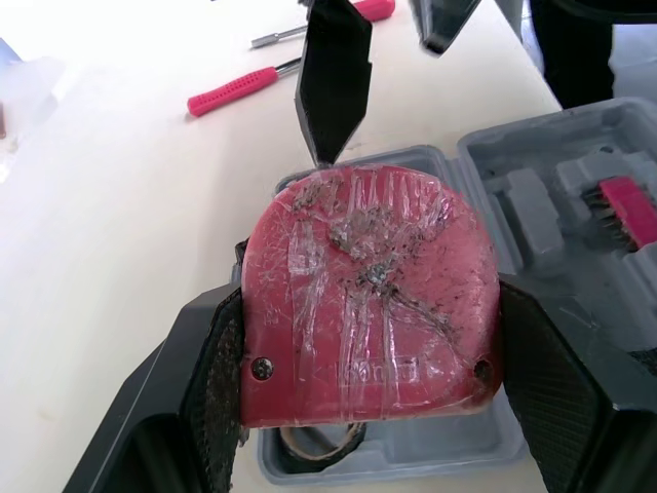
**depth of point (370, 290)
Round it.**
From where the picture was taken, point (370, 290) is about 9 cm away.

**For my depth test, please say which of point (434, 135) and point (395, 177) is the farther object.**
Depth comparison of point (434, 135) and point (395, 177): the farther is point (434, 135).

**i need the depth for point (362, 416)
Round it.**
Relative to the camera, point (362, 416) sits at a depth of 8 cm.

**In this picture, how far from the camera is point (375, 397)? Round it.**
Point (375, 397) has a depth from the camera of 8 cm.

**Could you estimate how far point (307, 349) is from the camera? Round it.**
The z-distance from the camera to point (307, 349) is 8 cm.

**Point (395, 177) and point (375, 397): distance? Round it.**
Measured point to point, point (395, 177) and point (375, 397) are 5 cm apart.

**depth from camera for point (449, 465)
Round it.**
The range from the camera to point (449, 465) is 16 cm.

